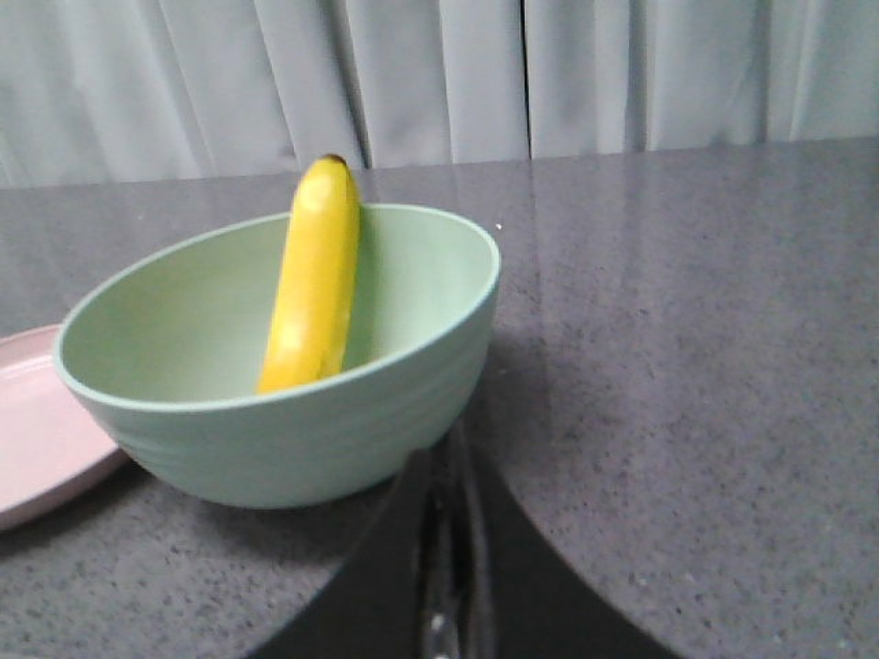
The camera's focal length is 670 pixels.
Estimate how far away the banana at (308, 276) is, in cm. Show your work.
Actual size ≈ 4.0 cm
Endpoints: (280, 271), (355, 285)
Size in the image = √((355 - 280)² + (285 - 271)²) = 76 px
Depth = focal length × actual size / size in the image = 670 × 4.0 / 76 = 35.3 cm
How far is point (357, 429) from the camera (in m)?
0.249
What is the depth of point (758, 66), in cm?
67.3
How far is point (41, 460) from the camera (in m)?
0.373
